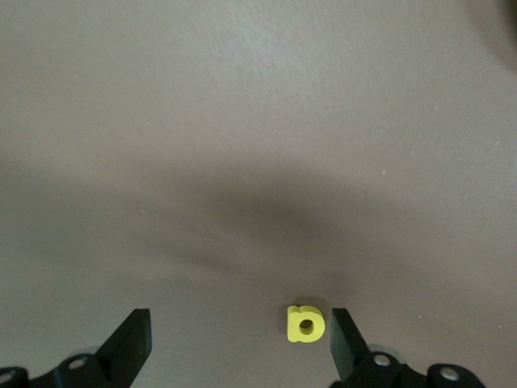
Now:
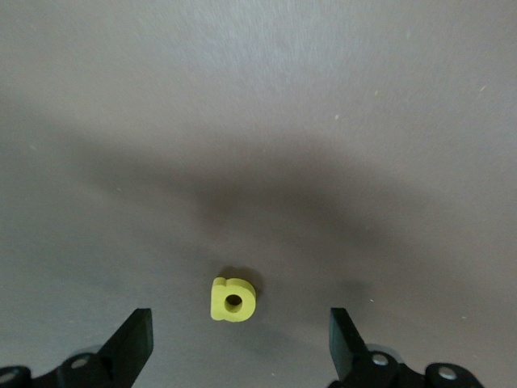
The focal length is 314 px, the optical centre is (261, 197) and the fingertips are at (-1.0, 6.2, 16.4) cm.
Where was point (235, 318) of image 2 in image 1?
[308, 339]
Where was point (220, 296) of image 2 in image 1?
[295, 321]
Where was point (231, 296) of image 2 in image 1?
[304, 320]
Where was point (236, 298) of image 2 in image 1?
[308, 322]
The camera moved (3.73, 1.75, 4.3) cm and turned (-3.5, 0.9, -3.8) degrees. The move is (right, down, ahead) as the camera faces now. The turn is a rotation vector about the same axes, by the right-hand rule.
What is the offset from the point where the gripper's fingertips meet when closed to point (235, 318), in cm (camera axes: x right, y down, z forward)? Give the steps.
In image 1: (308, 339)
Lens distortion: small
Corrected for the turn = (308, 339) rotated by (3.5, -0.9, 3.8) degrees = (293, 319)
Parallax in x = 293 − 235 = 58 px
Pixels from centre = 293 − 261 = 32 px
Depth = (focal length × move right − pixels from centre × move ahead) ÷ parallax = (314 × 3.73 − 32 × 4.3) ÷ 58 = (1171.22 − 137.6) ÷ 58 = 1033.62 ÷ 58 = 17.8 cm
Right of the camera = (x − centre x) × depth ÷ focal length = (235 − 261) × 17.8 ÷ 314 = -1.5 cm
Down from the camera = (y − centre y) × depth ÷ focal length = (318 − 197) × 17.8 ÷ 314 = 6.9 cm
From the fingertips = (right, down, depth) − fingertips = (-1.5, 6.9, 17.8) − (-1.0, 6.2, 16.4) = (-0.5, 0.7, 1.4) cm
Between the fingers? maybe
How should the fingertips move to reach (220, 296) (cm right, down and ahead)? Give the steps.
In image 1: (295, 321)
Lens distortion: small
Corrected for the turn = (295, 321) rotated by (3.5, -0.9, 3.8) degrees = (282, 301)
Parallax in x = 282 − 220 = 62 px
Pixels from centre = 282 − 261 = 21 px
Depth = (focal length × move right − pixels from centre × move ahead) ÷ parallax = (314 × 3.73 − 21 × 4.3) ÷ 62 = (1171.22 − 90.3) ÷ 62 = 1080.92 ÷ 62 = 17.4 cm
Right of the camera = (x − centre x) × depth ÷ focal length = (220 − 261) × 17.4 ÷ 314 = -2.3 cm
Down from the camera = (y − centre y) × depth ÷ focal length = (296 − 197) × 17.4 ÷ 314 = 5.5 cm
From the fingertips = (right, down, depth) − fingertips = (-2.3, 5.5, 17.4) − (-1.0, 6.2, 16.4) = (-1.3, -0.7, 1.0) cm
Between the fingers? maybe
